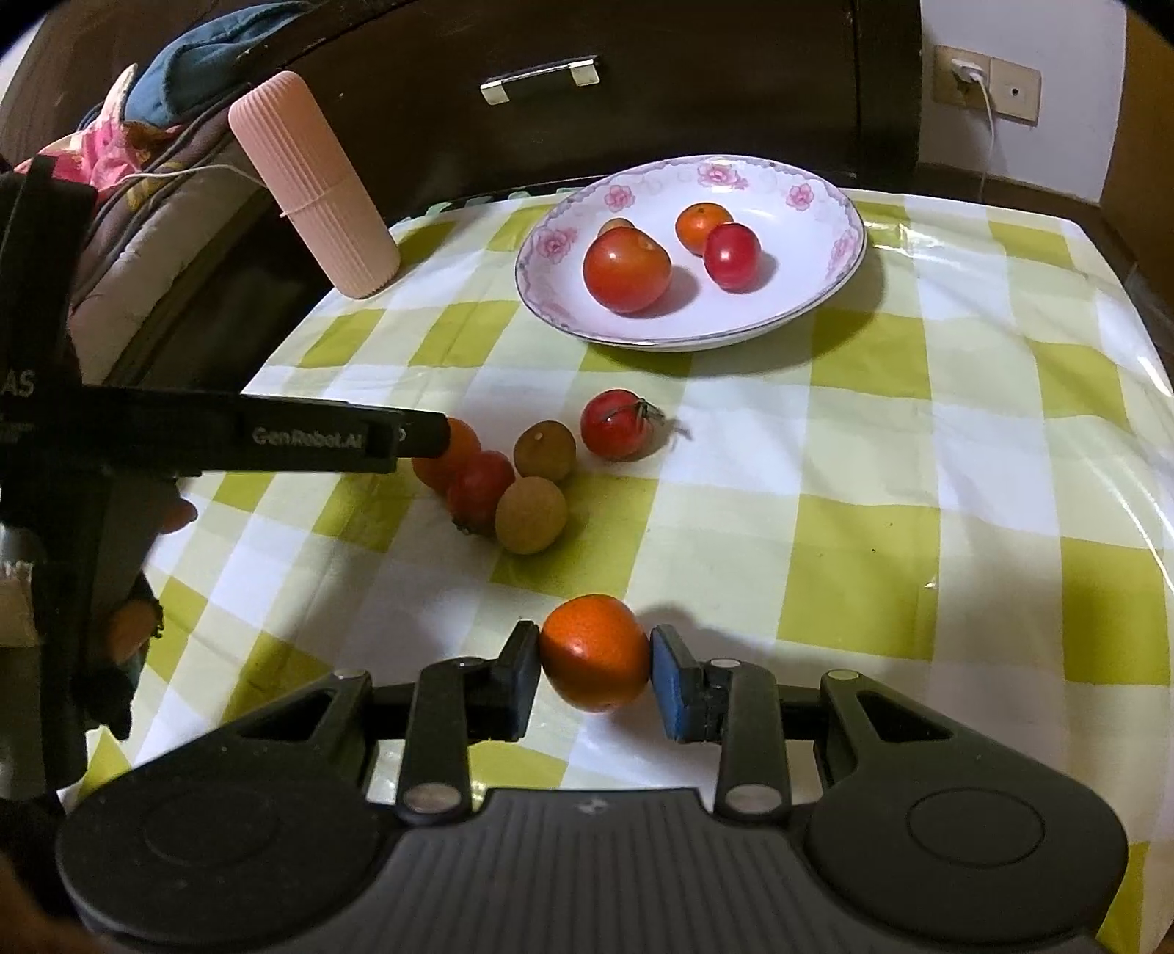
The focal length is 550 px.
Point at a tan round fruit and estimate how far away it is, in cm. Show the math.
Position in the image: (532, 511)
Endpoints: (503, 546), (555, 486)
Apparent size = sqrt((555 - 503)**2 + (546 - 486)**2) = 79 px
True size ~ 3.0 cm
Distance from the camera = focal length * true size / apparent size = 550 * 3.0 / 79 = 20.9 cm
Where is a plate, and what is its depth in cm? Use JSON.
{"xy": [808, 227], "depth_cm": 25.3}
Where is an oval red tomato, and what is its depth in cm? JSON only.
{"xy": [625, 266], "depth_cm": 23.5}
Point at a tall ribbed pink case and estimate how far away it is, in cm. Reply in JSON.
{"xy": [279, 124], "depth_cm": 23.9}
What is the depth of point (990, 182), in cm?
53.1
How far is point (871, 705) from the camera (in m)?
0.080
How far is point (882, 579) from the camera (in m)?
0.171
